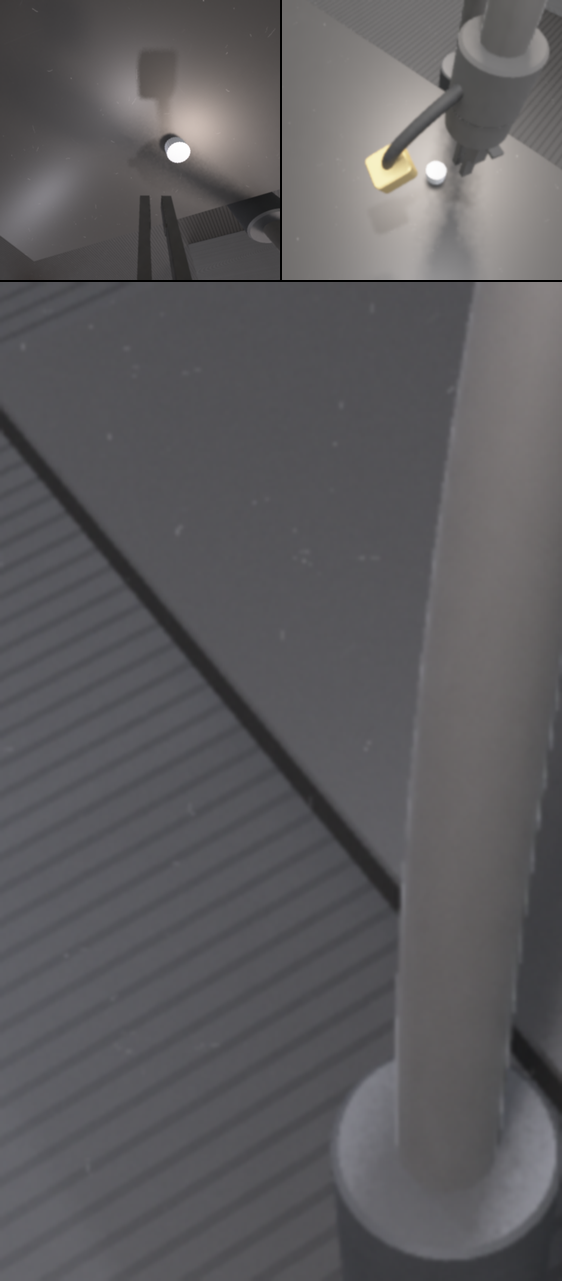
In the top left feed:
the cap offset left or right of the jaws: 3 cm to the right
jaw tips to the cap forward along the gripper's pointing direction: 7 cm
